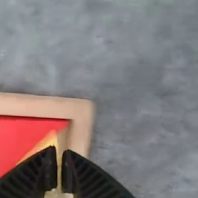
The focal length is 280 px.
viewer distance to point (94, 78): 16 centimetres
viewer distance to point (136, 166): 18 centimetres
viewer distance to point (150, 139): 18 centimetres
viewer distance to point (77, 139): 16 centimetres
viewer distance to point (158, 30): 16 centimetres
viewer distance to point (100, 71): 16 centimetres
